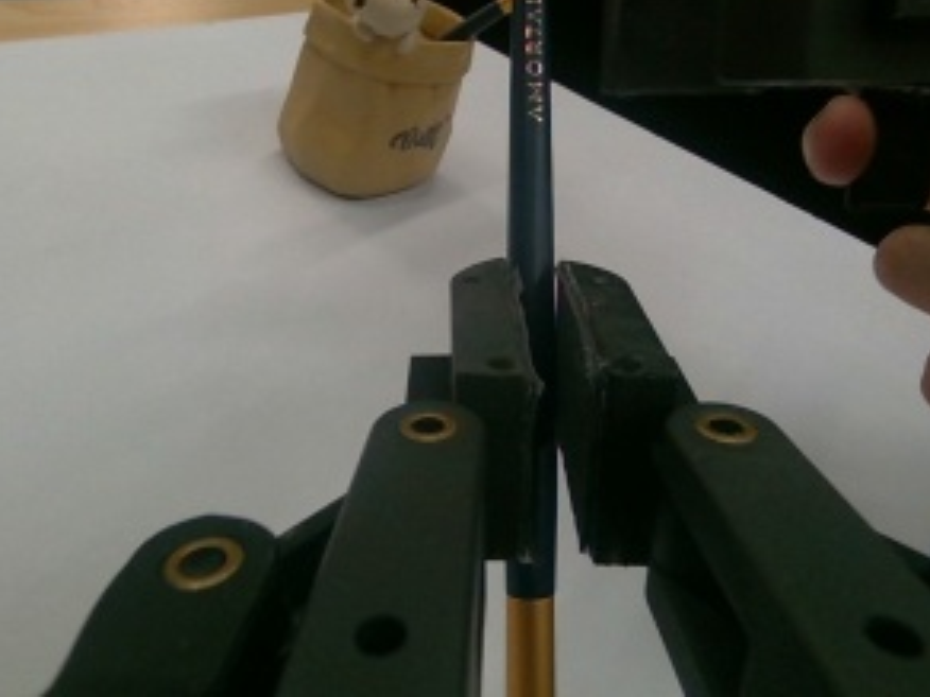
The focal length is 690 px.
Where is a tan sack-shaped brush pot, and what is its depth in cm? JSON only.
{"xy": [364, 125], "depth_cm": 30.5}
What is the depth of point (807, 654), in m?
0.047
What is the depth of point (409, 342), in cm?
26.5
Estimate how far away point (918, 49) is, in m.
0.114
